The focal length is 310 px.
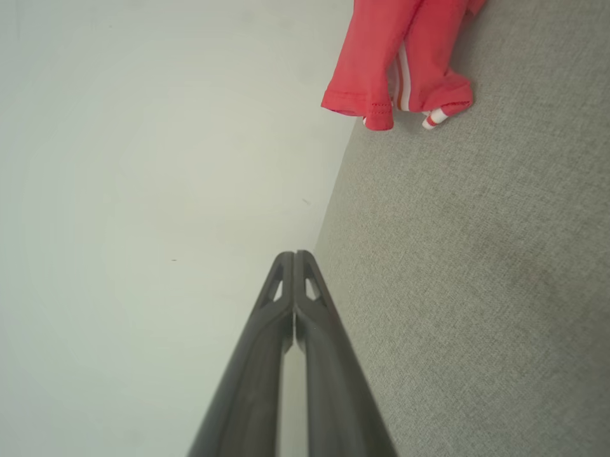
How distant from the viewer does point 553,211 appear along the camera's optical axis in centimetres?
14.5

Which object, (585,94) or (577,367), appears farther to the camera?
(585,94)

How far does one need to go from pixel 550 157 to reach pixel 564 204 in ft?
0.089

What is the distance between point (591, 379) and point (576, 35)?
16.2 cm

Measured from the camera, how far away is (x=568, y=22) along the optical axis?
0.161 m

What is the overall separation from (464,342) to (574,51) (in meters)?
0.161

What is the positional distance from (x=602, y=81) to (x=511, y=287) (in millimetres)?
102

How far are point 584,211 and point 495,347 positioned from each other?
7.6cm

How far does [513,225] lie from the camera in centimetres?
16.5

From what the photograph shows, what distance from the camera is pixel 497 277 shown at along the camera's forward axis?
166 mm

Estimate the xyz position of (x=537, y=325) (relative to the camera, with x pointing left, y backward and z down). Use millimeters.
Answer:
(-108, -138, 45)

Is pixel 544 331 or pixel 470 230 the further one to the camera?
pixel 470 230

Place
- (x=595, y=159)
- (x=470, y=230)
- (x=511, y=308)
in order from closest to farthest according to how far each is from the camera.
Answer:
(x=595, y=159)
(x=511, y=308)
(x=470, y=230)

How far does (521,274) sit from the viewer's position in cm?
15.3

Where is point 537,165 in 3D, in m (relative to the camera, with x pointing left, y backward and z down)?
(-0.119, -0.160, -0.032)

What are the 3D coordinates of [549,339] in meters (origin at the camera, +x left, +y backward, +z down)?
(-0.109, -0.132, 0.049)

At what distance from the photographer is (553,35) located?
0.550ft

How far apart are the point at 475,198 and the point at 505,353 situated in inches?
3.76

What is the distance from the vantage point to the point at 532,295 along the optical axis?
0.473 ft

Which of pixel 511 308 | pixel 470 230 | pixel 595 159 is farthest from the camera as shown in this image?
pixel 470 230

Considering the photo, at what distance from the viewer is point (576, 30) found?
15.5cm

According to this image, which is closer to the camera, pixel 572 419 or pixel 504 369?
pixel 572 419

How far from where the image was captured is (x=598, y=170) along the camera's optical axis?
13.0 centimetres
